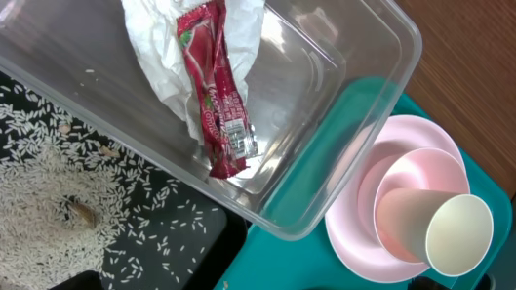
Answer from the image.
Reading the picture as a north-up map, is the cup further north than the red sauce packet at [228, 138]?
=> No.
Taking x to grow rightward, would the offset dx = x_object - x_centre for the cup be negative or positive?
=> Positive.
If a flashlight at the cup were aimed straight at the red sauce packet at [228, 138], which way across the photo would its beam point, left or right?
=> Left.
